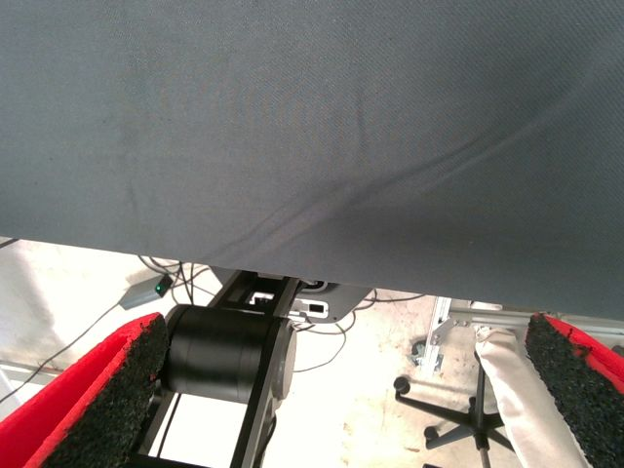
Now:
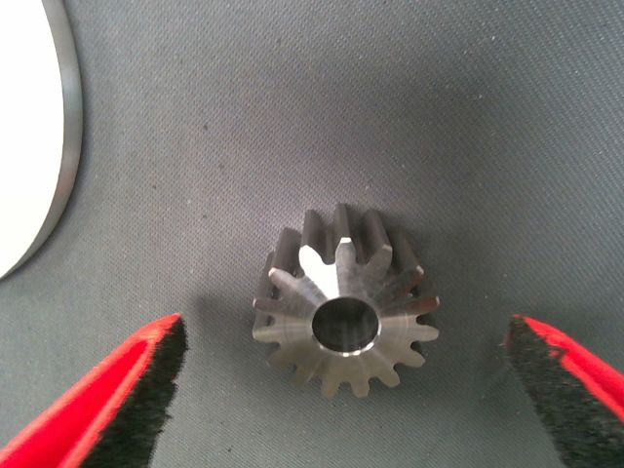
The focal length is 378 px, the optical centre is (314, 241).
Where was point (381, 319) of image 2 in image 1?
out of view
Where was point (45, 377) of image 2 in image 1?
out of view
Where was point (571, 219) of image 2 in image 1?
out of view
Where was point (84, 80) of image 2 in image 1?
out of view
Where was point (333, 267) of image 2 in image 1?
out of view
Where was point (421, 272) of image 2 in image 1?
out of view
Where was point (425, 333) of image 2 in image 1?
out of view
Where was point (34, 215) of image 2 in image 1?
out of view
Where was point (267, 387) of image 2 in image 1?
out of view
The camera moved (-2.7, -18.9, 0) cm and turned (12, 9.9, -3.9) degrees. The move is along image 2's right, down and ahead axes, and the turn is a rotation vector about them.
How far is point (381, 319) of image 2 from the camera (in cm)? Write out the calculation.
In image 1: out of view, so can't triangulate
Estimated depth: about 8.4 cm
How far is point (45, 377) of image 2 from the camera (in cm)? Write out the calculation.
In image 1: out of view, so can't triangulate
Estimated depth: about 12.5 cm
